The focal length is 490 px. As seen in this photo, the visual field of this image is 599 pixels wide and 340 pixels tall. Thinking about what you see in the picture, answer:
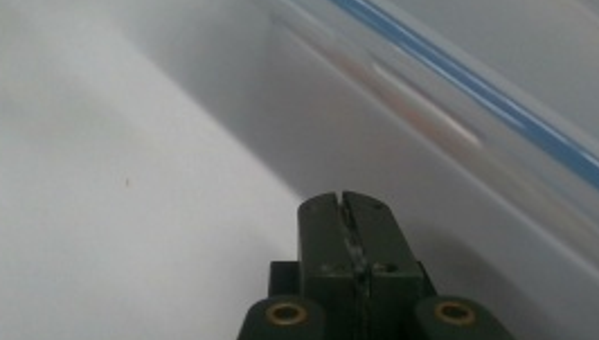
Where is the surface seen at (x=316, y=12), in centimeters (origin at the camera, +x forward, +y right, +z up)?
(18.9, 0.6, 5.9)

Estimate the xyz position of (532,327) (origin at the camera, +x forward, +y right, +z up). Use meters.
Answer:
(0.127, 0.062, -0.042)

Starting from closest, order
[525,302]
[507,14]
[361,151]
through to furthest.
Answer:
[525,302]
[361,151]
[507,14]

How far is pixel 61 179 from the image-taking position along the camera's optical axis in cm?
15.5

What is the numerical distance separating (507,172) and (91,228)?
5.06 inches

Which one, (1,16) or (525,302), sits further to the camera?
(1,16)

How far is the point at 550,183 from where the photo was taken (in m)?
0.149

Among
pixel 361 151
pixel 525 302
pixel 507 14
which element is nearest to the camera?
pixel 525 302

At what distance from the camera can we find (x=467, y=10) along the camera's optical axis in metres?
0.186

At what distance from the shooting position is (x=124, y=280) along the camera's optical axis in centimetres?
13.7

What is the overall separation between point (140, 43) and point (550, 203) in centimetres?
14.9

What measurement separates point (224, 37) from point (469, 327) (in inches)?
5.75

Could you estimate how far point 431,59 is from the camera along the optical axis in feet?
0.577

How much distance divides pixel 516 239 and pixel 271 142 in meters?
0.080

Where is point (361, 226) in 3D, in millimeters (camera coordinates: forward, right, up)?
(93, 12, -11)

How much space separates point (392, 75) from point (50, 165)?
0.118m

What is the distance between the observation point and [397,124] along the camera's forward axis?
162 mm

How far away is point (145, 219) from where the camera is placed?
147mm

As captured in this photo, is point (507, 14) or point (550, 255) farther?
point (507, 14)

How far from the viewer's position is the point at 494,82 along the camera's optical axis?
6.67 inches

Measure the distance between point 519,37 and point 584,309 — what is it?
0.322 feet

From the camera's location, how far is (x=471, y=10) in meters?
0.186

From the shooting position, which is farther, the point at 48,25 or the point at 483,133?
the point at 48,25
